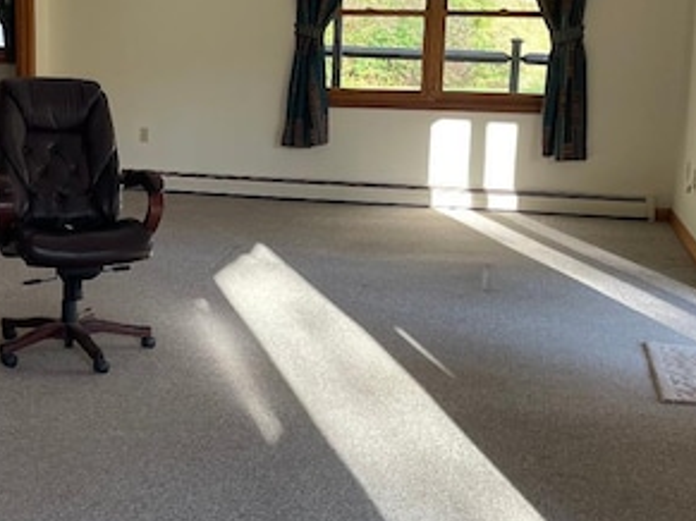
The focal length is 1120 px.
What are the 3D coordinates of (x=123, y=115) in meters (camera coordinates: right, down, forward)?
(-1.62, -1.05, 7.93)

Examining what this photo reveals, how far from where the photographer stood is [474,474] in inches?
133

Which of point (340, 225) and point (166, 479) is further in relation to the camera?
point (340, 225)

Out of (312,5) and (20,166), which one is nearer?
(20,166)

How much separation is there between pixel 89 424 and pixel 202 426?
36 centimetres

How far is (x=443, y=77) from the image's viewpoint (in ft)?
25.0

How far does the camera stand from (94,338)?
447cm

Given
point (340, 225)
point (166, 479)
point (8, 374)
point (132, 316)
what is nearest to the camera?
point (166, 479)

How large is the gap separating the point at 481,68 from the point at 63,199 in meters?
3.90

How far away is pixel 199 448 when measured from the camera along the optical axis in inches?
135

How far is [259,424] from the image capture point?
3.66 meters

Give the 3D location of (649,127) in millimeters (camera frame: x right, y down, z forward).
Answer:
(1913, -863, 7466)

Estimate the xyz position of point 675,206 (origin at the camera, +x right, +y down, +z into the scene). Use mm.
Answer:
(2043, -352, 7397)

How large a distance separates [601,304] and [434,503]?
7.98ft

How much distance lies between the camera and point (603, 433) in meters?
3.75

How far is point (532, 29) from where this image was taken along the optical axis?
7461mm

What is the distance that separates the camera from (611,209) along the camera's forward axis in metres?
7.55

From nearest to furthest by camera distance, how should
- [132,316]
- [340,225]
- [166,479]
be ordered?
1. [166,479]
2. [132,316]
3. [340,225]

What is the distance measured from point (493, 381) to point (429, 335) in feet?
1.88

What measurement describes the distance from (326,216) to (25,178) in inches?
128

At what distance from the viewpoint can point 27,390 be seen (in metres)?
3.82

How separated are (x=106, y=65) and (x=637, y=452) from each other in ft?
17.6

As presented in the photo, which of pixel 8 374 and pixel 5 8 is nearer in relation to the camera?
pixel 8 374
